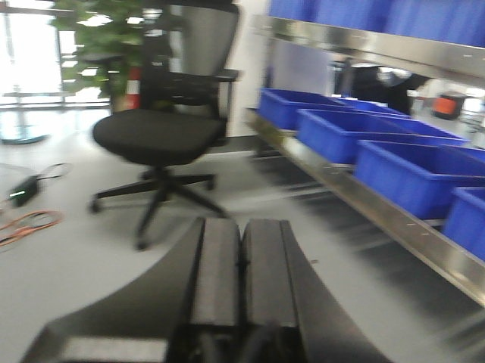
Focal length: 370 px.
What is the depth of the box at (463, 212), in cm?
111.6
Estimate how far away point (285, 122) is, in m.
2.016
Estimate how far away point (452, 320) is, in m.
1.312
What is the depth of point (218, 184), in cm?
216.3
